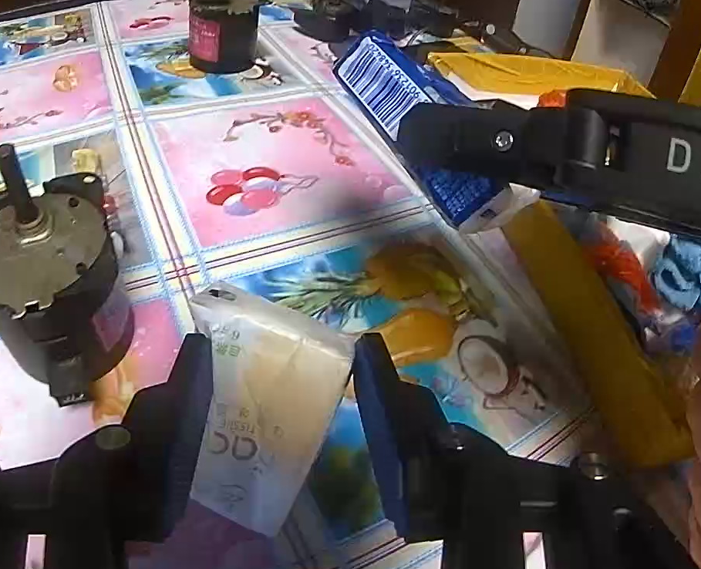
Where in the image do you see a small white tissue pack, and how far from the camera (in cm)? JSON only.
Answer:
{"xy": [267, 398], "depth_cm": 12.5}

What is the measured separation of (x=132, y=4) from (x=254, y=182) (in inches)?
14.60

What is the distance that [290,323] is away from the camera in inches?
4.94

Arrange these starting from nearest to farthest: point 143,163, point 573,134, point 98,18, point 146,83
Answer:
point 573,134 < point 143,163 < point 146,83 < point 98,18

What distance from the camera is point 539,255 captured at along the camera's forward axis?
0.781 ft

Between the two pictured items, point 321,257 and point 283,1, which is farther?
point 283,1

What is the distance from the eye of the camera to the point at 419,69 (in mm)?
144

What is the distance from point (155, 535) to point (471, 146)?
0.371 feet

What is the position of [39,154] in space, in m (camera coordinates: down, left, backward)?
(-0.079, 0.196, -0.245)

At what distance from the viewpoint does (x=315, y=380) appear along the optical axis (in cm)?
12.3

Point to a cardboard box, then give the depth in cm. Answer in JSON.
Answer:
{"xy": [594, 328], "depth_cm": 20.0}

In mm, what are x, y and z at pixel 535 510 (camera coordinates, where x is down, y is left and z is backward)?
(41, -34, -73)

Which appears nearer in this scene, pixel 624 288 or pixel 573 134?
pixel 573 134

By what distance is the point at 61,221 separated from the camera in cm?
14.6

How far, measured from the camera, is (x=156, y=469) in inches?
2.93

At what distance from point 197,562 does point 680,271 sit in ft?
0.859

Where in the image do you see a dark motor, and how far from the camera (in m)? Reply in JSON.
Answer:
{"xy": [47, 274], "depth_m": 0.131}

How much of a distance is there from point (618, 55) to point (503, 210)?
1.493 m

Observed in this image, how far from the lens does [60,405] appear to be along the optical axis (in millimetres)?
146

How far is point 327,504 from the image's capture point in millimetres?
158
